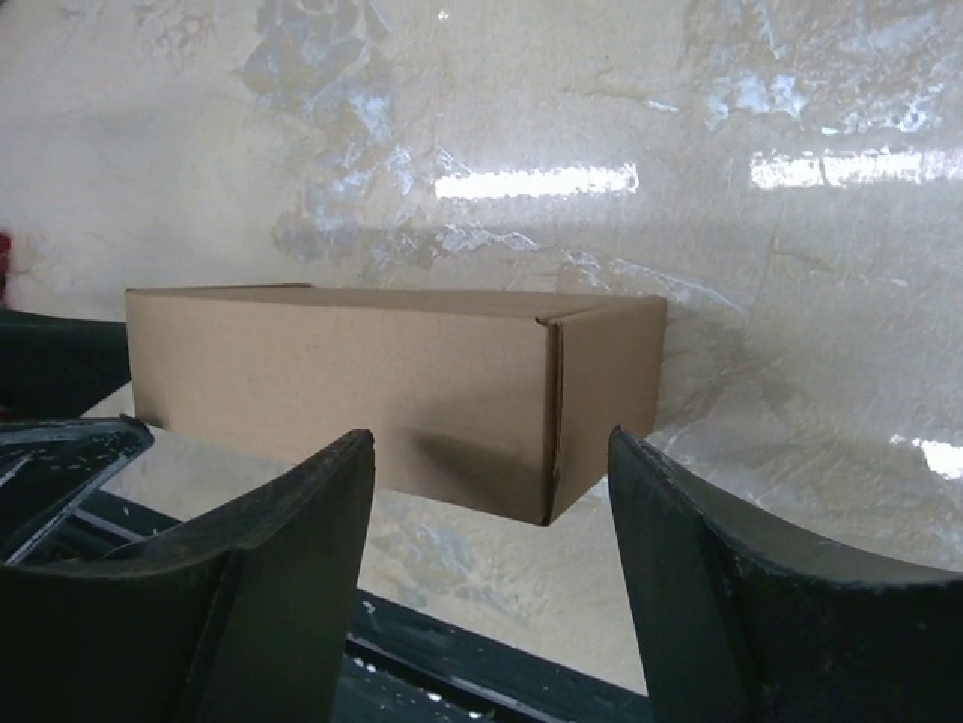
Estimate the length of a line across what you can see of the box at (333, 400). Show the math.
Real span ≈ 19.5 cm
Edge pixels: (134, 393), (654, 412)
Span in pixels = √((654 - 134)² + (412 - 393)²) = 520 px
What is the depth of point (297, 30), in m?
0.280
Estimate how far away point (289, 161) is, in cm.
29.4
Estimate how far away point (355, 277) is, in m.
0.283
